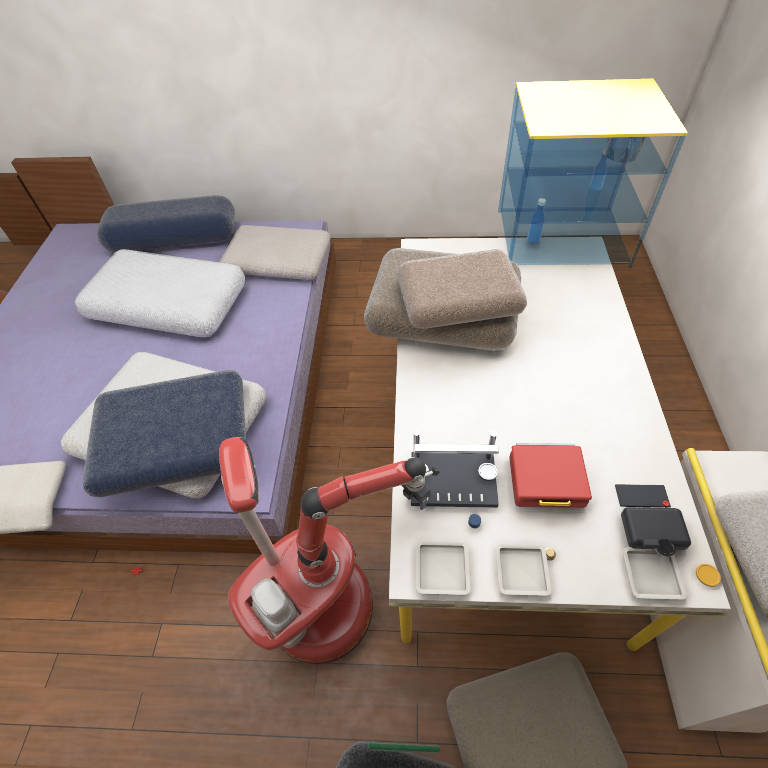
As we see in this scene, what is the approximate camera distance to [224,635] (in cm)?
245.7

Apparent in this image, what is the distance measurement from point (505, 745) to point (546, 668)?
335mm

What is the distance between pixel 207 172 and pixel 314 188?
2.561 feet

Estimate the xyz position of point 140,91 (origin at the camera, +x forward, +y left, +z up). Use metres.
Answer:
(3.452, 1.580, 1.898)

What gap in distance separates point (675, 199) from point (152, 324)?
3.441m

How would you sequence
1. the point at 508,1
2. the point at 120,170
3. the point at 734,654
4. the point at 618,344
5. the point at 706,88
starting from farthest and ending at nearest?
the point at 120,170, the point at 706,88, the point at 508,1, the point at 618,344, the point at 734,654

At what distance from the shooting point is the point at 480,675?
231.0 cm

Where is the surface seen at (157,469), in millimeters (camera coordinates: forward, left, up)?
(2260, 962, -363)

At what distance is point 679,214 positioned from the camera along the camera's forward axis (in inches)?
138.40

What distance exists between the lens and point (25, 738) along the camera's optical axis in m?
2.238

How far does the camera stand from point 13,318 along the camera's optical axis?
10.704 ft

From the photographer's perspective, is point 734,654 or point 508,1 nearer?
point 734,654

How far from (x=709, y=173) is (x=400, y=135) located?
192.5cm

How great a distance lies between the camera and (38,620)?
2535 mm

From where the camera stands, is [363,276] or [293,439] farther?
[363,276]

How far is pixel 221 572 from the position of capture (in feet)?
8.661

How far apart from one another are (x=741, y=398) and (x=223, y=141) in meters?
3.600

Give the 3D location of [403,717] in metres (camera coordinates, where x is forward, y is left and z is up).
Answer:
(2.226, -0.082, -1.396)

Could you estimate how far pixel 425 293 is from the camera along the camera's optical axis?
2258 millimetres

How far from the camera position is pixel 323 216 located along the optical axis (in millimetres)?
4134

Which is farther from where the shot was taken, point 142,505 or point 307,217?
point 307,217

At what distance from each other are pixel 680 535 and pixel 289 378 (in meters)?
1.931

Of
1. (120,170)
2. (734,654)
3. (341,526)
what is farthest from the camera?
(120,170)
